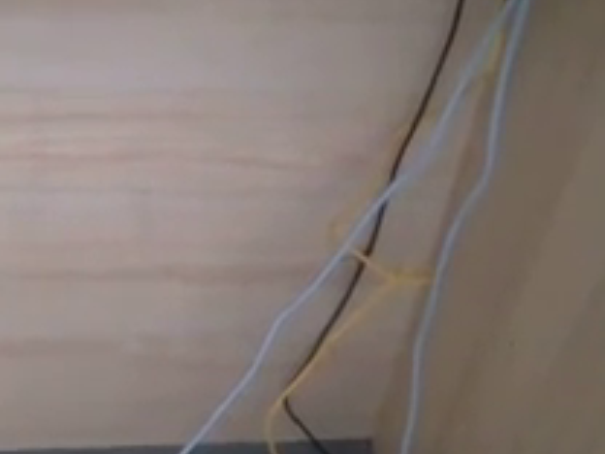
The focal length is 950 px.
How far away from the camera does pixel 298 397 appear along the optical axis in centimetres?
114.1

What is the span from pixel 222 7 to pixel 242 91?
0.08 metres

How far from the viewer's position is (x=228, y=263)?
0.99 m

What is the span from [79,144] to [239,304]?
26.5cm

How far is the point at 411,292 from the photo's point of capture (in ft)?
3.42

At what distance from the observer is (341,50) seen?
84.3cm

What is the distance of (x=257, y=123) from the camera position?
878 mm

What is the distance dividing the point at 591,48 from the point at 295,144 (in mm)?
281

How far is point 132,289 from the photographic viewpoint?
3.248 feet

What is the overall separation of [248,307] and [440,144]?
0.27 m

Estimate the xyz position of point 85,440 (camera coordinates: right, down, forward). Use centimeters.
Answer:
(-26.6, 26.7, 114.8)

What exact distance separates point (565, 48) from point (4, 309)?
1.961ft

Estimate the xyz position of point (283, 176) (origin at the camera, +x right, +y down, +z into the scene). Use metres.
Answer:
(-0.019, -0.044, 0.922)

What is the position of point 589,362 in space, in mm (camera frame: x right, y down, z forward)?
(208, 102, 721)

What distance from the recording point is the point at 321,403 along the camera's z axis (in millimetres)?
1155

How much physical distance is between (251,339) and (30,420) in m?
0.29

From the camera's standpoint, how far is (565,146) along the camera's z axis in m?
0.76

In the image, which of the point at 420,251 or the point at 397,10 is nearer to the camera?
the point at 397,10

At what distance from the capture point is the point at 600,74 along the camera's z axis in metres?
0.71
